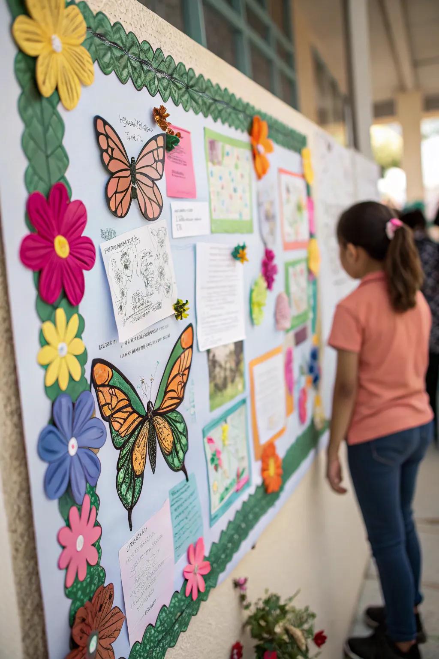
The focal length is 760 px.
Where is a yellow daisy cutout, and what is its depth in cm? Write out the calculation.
Location: (61, 350)
Endpoints: (61, 390), (62, 309)
Apparent size = √((62 − 61)² + (390 − 309)²) = 81 px
True size ≈ 11.4 cm
Depth = focal length × true size / apparent size = 760 × 11.4 / 81 = 107.0 cm
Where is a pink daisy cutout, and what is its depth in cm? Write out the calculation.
Location: (58, 245)
Endpoints: (51, 187), (73, 306)
Apparent size = √((73 − 51)² + (306 − 187)²) = 121 px
True size ≈ 16.8 cm
Depth = focal length × true size / apparent size = 760 × 16.8 / 121 = 105.5 cm
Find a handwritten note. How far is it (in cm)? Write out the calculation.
Location: (148, 572)
Endpoints: (132, 644), (166, 499)
Apparent size = √((166 − 132)² + (644 − 499)²) = 149 px
True size ≈ 24.8 cm
Depth = focal length × true size / apparent size = 760 × 24.8 / 149 = 126.5 cm
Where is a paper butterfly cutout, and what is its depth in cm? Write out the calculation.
Location: (145, 421)
Endpoints: (131, 530), (190, 324)
Apparent size = √((190 − 131)² + (530 − 324)²) = 214 px
True size ≈ 35.0 cm
Depth = focal length × true size / apparent size = 760 × 35.0 / 214 = 124.3 cm
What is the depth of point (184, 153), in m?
1.398
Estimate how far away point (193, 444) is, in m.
1.441
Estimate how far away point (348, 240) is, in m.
2.066
